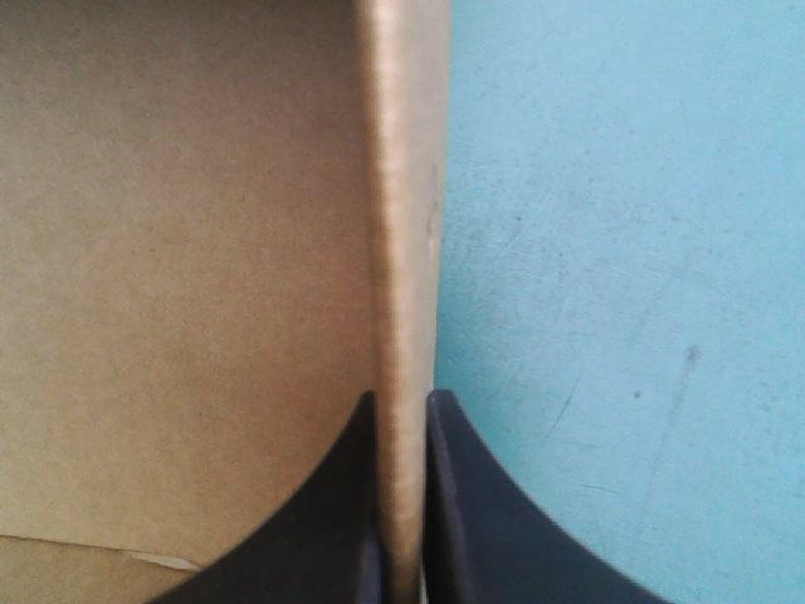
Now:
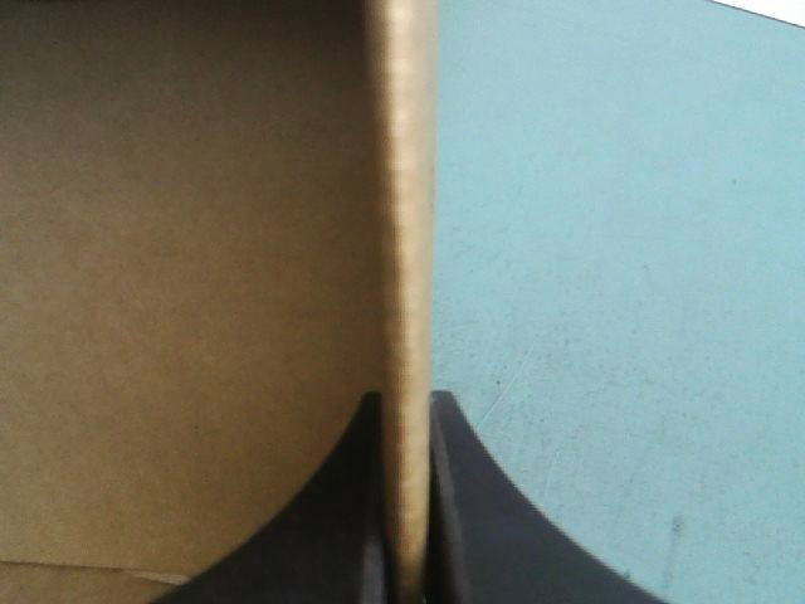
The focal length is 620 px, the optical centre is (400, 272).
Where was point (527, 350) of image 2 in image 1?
[549, 188]
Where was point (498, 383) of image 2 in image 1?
[518, 220]
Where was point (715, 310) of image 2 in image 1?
[755, 145]
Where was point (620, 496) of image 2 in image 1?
[635, 326]
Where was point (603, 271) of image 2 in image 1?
[636, 107]
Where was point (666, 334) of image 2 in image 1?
[698, 170]
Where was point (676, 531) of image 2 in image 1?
[690, 359]
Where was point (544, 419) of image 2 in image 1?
[562, 254]
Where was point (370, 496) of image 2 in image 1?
on the gripper
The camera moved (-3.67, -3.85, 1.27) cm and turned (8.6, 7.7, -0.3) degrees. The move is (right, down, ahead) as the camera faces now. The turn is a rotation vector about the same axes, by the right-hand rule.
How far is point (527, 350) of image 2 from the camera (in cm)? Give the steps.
Match in image 1: (549, 188)
Lens distortion: small
With the camera's turn undone = (549, 188) rotated by (-8.6, -7.7, 0.3) degrees = (462, 283)
Shift in y = 283 − 350 = -67 px
Pixels from centre = 283 − 272 = 11 px
Depth = (focal length × move down − pixels from centre × move ahead) ÷ shift = (620 × (-3.85) − 11 × 1.27) ÷ (-67) = (-2387 − 13.97) ÷ (-67) = -2400.97 ÷ (-67) = 35.8 cm
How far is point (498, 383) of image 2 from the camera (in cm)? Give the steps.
Match in image 1: (518, 220)
Lens distortion: small
With the camera's turn undone = (518, 220) rotated by (-8.6, -7.7, 0.3) degrees = (433, 314)
Shift in y = 314 − 383 = -69 px
Pixels from centre = 314 − 272 = 42 px
Depth = (focal length × move down − pixels from centre × move ahead) ÷ shift = (620 × (-3.85) − 42 × 1.27) ÷ (-69) = (-2387 − 53.34) ÷ (-69) = -2440.34 ÷ (-69) = 35.4 cm
